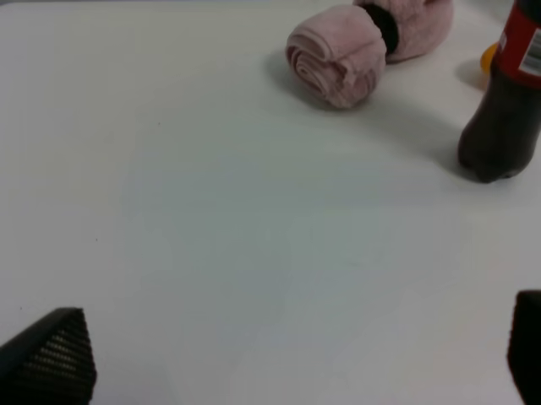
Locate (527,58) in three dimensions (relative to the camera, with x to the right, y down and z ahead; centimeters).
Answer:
(17.8, -9.7, 35.7)

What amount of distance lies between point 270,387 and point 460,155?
26.3 cm

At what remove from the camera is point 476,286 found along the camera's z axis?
1.289 ft

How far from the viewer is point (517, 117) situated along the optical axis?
0.398m

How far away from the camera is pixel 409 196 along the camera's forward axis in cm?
44.9

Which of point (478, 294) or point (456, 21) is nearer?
point (478, 294)

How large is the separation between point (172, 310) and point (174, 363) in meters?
0.040

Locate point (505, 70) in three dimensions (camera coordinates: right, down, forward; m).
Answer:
(0.171, -0.094, 0.377)

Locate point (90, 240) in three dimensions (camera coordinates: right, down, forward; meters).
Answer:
(-0.146, 0.033, 0.423)

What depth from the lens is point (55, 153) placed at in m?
0.484

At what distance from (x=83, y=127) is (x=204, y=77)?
13.5cm

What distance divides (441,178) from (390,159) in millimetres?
48

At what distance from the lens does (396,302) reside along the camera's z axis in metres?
0.385

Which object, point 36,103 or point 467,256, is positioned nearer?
point 467,256

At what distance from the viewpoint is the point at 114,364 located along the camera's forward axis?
0.359m

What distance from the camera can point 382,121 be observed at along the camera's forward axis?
1.666ft

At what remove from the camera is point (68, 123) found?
508 mm

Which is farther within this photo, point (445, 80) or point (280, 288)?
point (445, 80)

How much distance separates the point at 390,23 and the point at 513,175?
7.14 inches

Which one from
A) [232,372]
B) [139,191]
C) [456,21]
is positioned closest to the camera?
[232,372]

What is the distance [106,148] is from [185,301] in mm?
185

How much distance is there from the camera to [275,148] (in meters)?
0.484

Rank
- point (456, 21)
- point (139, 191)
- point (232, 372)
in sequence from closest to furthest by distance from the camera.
point (232, 372) < point (139, 191) < point (456, 21)
